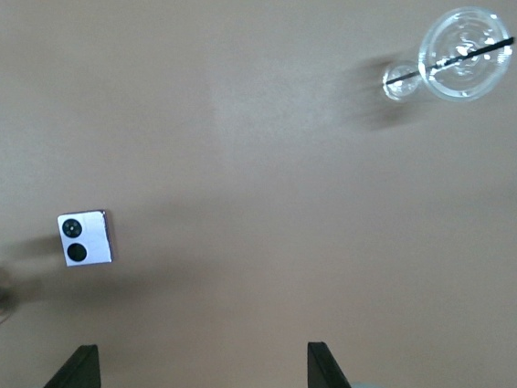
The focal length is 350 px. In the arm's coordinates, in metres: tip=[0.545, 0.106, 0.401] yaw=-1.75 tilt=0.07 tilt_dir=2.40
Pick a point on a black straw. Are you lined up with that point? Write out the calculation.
Black straw: at (440, 64)
Going straight down, the gripper lands at: (227, 212)
Error right in the picture ≈ 0.244 m
Error up in the picture ≈ 0.190 m
Picture right, in the arm's axes = (cos(yaw), sin(yaw)) = (cos(-1.75), sin(-1.75)) = (-0.178, -0.984)
Picture up, in the arm's axes = (-sin(yaw), cos(yaw)) = (0.984, -0.178)
Move = error right * picture right + error up * picture up = 0.244 * (-0.178, -0.984) + 0.190 * (0.984, -0.178) = (0.144, -0.274) m
New position = tip + move = (0.545, 0.106) + (0.144, -0.274) = (0.689, -0.168) m
Length of the move = sqrt(0.144^2 + (-0.274)^2) = 0.310 m
Lined up (within 0.02 m)? 0.310 >= 0.02, so no
